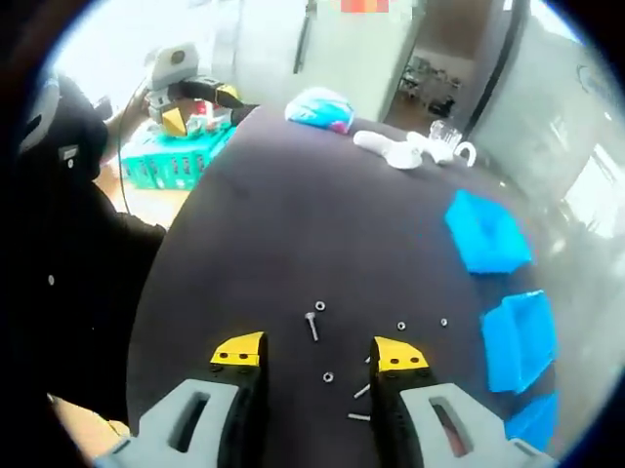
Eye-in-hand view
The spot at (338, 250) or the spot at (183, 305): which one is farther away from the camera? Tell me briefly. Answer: The spot at (338, 250) is farther.
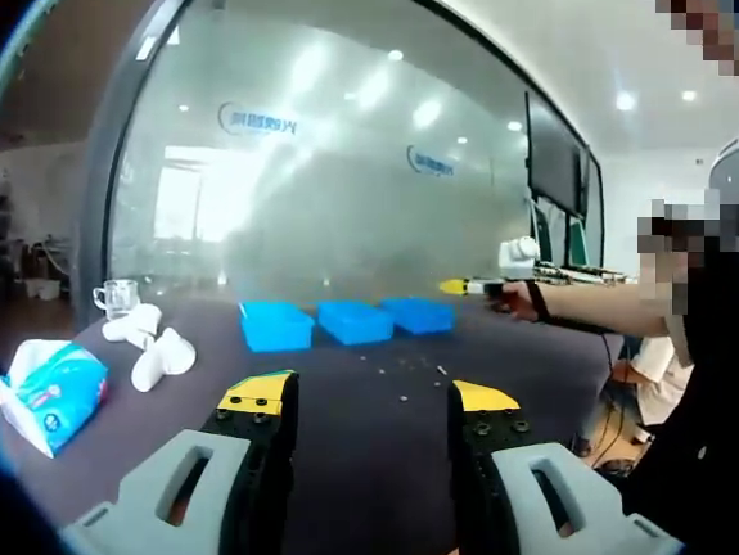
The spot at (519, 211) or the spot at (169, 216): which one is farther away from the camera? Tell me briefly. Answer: The spot at (519, 211) is farther.
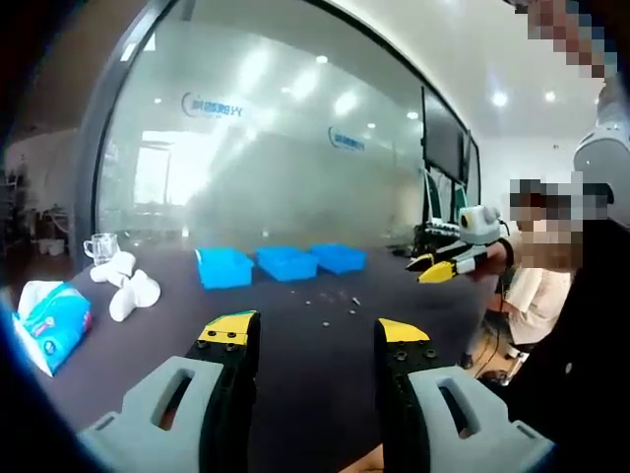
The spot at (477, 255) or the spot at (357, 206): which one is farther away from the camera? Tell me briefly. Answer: The spot at (357, 206) is farther.
